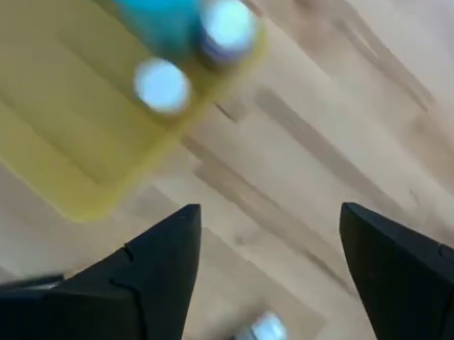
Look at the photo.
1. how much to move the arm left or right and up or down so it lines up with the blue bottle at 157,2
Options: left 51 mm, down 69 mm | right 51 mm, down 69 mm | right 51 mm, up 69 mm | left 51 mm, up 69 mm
left 51 mm, up 69 mm
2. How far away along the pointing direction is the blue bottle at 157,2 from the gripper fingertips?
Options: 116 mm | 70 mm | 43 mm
70 mm
